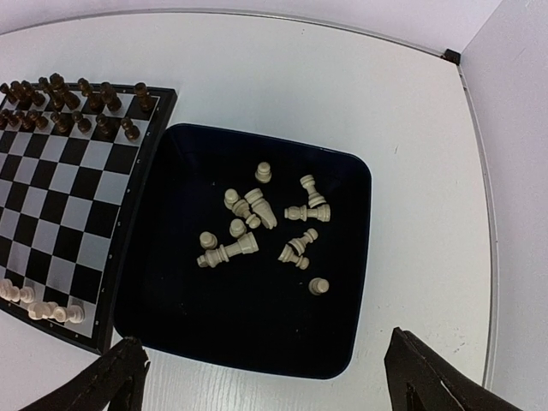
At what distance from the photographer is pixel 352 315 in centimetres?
20.7

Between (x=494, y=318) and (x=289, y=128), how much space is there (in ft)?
1.091

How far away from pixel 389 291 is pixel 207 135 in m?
0.227

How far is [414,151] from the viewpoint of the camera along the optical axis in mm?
316

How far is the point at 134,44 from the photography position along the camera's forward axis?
0.338 m

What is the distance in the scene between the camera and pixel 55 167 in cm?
26.2

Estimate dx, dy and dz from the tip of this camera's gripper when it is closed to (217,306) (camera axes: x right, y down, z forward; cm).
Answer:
(-4.5, 3.8, 15.6)

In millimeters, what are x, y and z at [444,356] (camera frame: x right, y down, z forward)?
(189, 161, 247)

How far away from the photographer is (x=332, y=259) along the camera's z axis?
26.9 centimetres

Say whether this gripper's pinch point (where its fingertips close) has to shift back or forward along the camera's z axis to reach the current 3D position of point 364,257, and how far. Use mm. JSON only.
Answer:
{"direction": "forward", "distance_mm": 120}

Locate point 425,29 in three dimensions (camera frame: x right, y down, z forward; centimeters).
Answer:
(25.7, -28.6, 37.2)

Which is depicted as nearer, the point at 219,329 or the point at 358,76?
the point at 219,329

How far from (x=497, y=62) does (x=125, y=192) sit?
20.26 inches

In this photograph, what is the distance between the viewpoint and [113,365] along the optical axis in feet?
0.229

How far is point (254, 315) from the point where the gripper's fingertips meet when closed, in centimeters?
16.3

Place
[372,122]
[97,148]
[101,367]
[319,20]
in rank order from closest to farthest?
[101,367]
[97,148]
[372,122]
[319,20]

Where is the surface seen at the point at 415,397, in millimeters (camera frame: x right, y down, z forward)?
(49, 63, 75)

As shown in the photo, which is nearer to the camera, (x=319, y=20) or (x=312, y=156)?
(x=312, y=156)

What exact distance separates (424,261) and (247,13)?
42.8cm

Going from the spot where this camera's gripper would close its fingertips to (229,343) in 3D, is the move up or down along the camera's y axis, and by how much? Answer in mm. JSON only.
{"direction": "down", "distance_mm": 70}

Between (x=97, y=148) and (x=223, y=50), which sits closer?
(x=97, y=148)

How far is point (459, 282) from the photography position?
272mm

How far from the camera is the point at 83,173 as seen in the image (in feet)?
0.861

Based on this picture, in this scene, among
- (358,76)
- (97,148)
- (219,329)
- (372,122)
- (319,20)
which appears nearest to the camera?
(219,329)

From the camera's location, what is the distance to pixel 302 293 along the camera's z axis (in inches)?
10.18

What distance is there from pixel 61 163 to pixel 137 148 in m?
0.094

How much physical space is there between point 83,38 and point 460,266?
60.2cm
